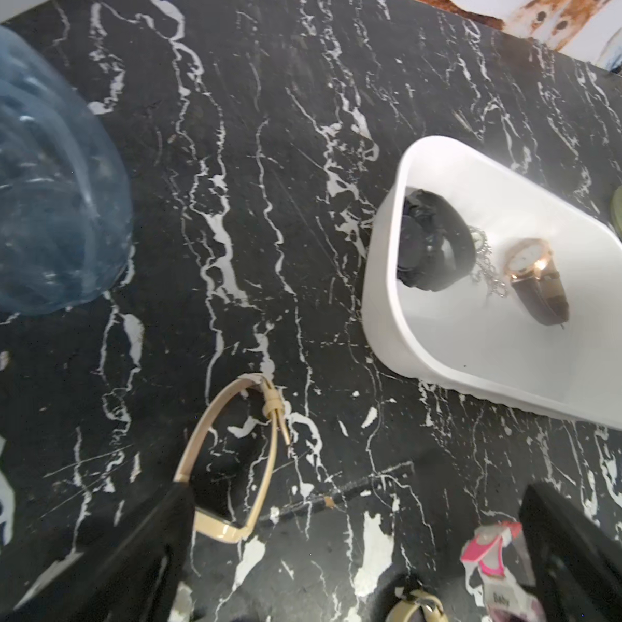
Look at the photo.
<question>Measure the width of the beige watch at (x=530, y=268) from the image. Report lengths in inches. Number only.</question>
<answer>1.7</answer>
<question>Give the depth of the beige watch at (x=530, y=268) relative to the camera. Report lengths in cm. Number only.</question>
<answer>30.4</answer>
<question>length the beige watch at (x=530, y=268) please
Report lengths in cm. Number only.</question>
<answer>7.6</answer>
